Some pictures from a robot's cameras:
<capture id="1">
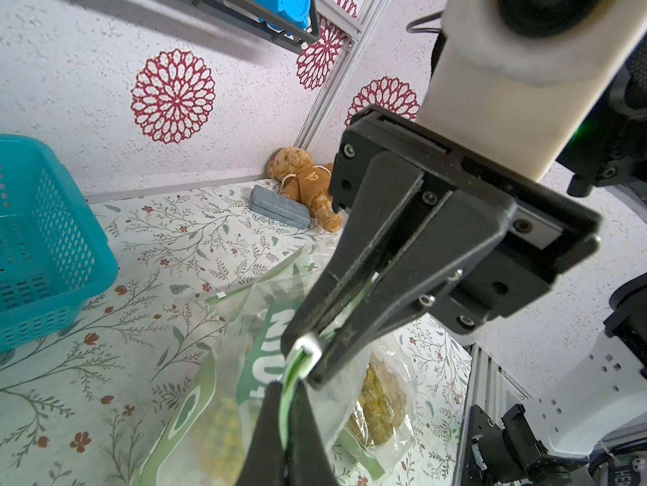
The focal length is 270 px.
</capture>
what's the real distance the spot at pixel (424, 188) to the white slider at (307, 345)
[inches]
2.7
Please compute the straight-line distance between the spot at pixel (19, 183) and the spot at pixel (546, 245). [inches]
21.0
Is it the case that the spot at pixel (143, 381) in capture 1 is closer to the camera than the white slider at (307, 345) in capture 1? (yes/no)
no
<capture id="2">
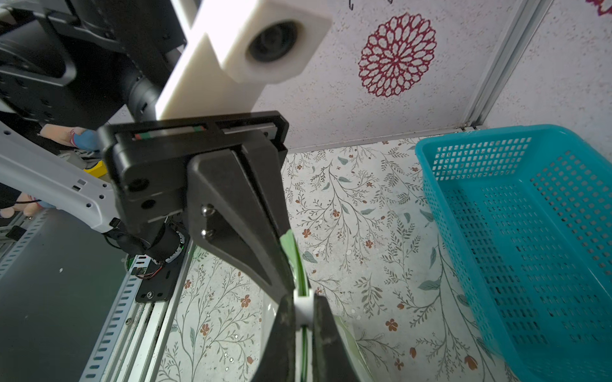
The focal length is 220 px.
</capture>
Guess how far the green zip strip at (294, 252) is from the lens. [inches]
4.1
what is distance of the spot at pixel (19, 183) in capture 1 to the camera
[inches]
12.5
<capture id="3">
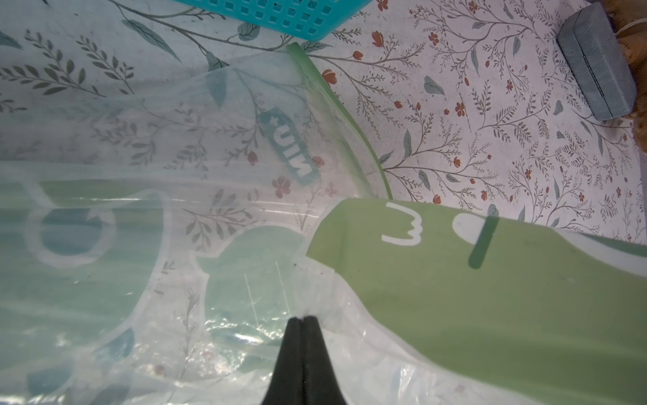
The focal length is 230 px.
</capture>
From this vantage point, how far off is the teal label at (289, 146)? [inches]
7.3
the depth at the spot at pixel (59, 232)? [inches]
5.4
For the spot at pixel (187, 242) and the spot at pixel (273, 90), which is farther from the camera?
spot at pixel (273, 90)
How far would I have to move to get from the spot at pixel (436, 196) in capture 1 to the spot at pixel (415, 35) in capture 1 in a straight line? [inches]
30.3
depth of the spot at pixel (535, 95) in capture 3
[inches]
12.0
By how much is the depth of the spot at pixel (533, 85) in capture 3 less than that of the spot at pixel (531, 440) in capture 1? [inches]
5.6
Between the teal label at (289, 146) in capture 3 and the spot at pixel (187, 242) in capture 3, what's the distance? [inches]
4.0
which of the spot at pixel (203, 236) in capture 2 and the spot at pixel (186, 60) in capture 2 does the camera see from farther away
spot at pixel (203, 236) in capture 2
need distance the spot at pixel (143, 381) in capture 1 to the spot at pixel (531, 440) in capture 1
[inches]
21.9
